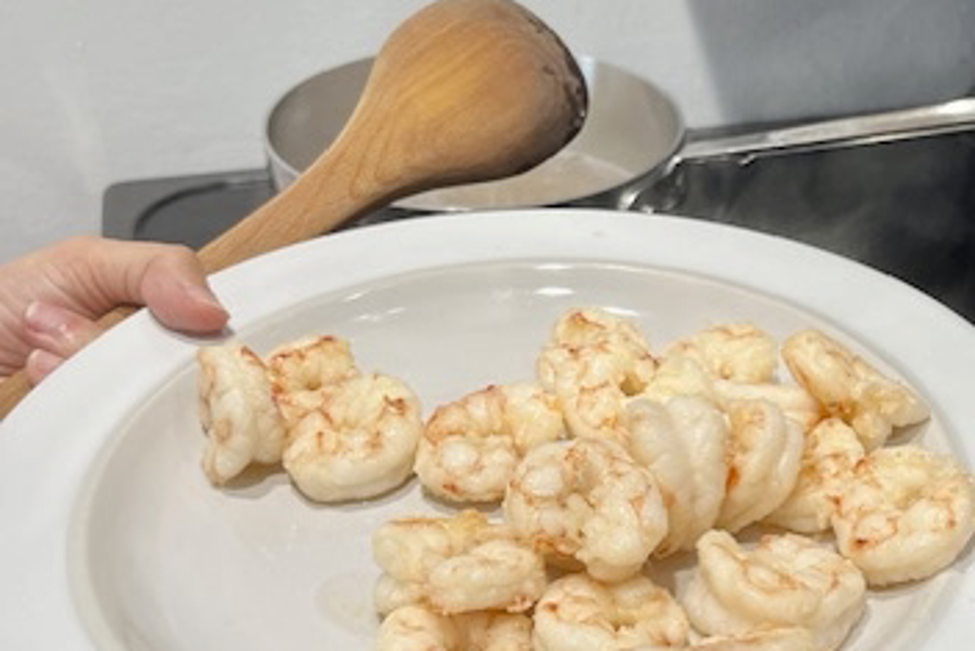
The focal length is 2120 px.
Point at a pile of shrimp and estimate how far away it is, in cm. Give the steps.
Location: (610, 519)
Endpoints: (211, 480), (965, 547)
Size in the image = sqrt((965 - 211)^2 + (547 - 480)^2) = 757 px
True size ≈ 20.2 cm
Depth = focal length * true size / size in the image = 2120 * 20.2 / 757 = 56.6 cm
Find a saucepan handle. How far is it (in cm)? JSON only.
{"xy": [937, 117], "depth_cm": 81.0}
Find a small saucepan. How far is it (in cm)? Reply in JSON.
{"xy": [657, 131], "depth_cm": 87.9}
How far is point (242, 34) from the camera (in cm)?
90.8
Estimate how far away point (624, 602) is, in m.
0.556
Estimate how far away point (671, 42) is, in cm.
99.0
